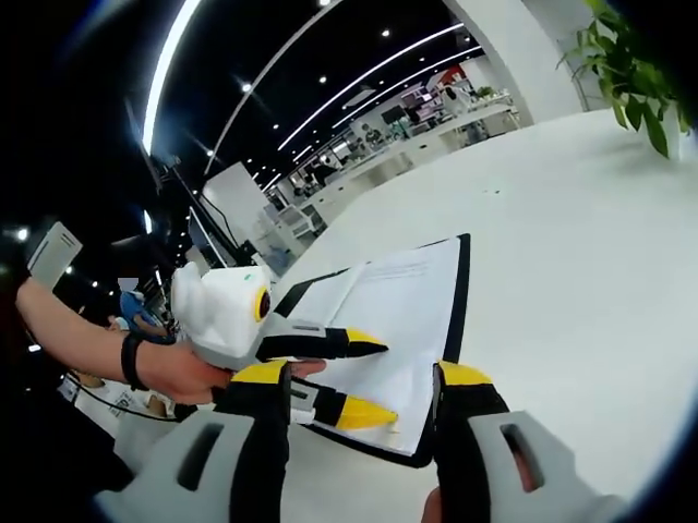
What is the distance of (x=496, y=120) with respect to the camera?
3.241 metres

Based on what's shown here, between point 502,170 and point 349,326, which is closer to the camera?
point 349,326

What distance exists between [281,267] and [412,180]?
3.470 metres

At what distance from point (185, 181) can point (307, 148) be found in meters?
5.578

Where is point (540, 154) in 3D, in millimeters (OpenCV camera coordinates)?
(452, -279, 385)

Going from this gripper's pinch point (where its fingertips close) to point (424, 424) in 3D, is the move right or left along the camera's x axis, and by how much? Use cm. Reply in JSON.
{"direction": "right", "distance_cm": 4.9}

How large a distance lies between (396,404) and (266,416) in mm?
142

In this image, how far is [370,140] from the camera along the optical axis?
17.118ft

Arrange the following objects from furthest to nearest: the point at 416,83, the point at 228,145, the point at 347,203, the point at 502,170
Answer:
the point at 416,83 > the point at 228,145 > the point at 347,203 > the point at 502,170

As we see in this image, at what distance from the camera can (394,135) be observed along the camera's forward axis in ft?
16.930

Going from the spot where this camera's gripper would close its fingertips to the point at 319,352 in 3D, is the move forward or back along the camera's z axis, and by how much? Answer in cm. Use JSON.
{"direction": "forward", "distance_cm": 9.4}

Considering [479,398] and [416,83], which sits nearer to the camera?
[479,398]

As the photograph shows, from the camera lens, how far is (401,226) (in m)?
0.522

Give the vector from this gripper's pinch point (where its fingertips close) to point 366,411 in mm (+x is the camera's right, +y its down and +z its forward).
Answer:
(3, 50, 27)

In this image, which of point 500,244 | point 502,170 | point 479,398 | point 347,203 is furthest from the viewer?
point 347,203

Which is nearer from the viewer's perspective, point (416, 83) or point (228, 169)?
point (228, 169)

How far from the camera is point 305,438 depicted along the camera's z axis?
0.197m

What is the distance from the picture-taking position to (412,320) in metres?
0.252

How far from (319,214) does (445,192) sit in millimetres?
3007

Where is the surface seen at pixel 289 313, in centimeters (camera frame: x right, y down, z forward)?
(-15.4, 10.6, 49.9)

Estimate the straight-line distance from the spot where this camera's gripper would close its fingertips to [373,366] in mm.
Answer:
110

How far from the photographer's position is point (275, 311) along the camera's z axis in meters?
0.561

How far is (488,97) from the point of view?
3365 millimetres

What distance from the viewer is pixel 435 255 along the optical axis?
0.333 meters

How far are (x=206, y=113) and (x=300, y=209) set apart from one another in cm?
230.1

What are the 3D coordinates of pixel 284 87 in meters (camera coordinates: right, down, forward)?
(-1.363, -3.313, 3.156)

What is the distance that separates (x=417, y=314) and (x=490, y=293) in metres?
0.087
